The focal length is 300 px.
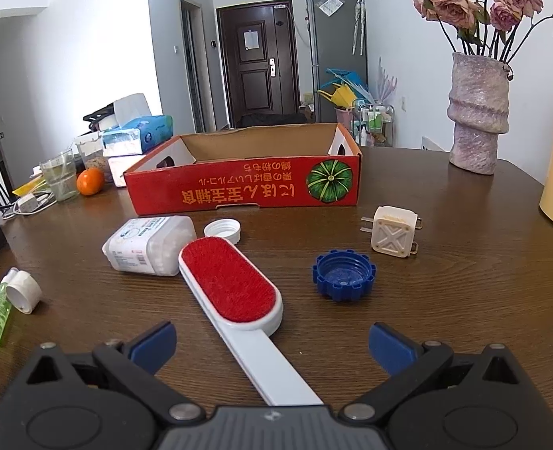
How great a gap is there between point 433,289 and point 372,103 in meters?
2.224

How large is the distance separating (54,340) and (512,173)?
2.751 feet

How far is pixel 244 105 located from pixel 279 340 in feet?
15.983

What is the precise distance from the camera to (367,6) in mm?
2193

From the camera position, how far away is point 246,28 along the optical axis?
3.928 meters

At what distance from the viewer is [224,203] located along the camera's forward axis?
1.308 ft

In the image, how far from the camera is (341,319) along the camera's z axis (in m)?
0.221

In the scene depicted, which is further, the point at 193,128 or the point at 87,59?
the point at 193,128

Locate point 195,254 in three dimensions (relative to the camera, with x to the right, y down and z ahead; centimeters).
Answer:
(-7.5, 2.6, 26.7)

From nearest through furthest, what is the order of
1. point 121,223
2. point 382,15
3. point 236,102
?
point 121,223
point 382,15
point 236,102

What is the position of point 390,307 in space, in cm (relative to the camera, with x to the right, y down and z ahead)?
(9.5, 6.7, 22.7)

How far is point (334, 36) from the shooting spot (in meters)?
2.502

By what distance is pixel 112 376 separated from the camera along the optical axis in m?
0.063

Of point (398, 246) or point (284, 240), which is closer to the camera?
point (398, 246)

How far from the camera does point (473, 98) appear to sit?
1.410 ft

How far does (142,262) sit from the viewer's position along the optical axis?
269 mm

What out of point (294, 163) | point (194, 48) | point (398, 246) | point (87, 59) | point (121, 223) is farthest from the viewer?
point (194, 48)

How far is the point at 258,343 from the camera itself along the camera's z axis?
0.601 feet

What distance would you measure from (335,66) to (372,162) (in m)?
2.638

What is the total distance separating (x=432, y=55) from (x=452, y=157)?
100.7 cm

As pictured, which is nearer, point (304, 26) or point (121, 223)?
point (121, 223)

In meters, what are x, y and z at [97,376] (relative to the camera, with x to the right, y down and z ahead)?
(-0.054, 0.044, 0.069)

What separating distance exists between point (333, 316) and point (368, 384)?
6.7cm
